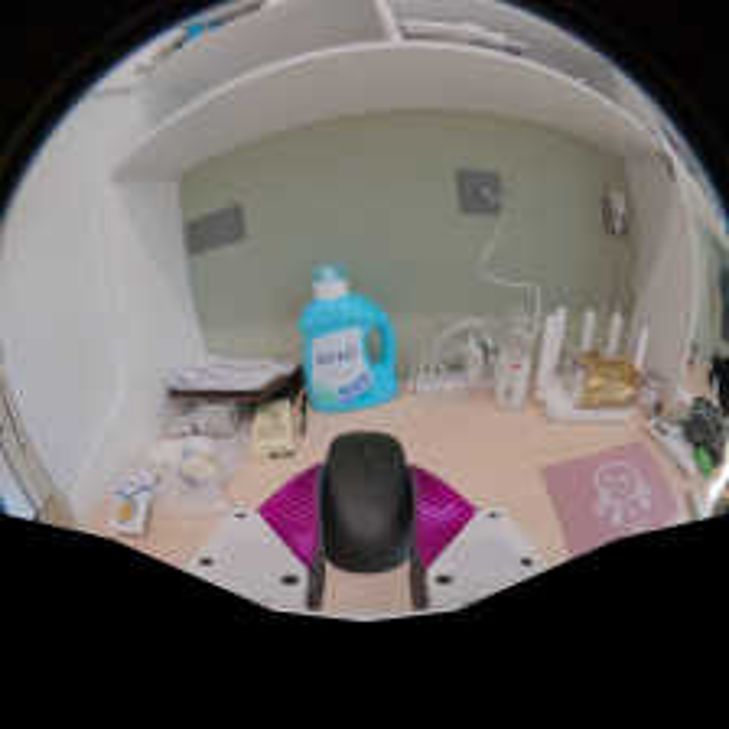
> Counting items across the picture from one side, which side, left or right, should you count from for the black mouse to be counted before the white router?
left
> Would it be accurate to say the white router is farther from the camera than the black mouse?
yes
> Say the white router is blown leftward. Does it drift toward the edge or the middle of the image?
the middle
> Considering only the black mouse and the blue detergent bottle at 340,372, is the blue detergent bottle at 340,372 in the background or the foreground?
the background
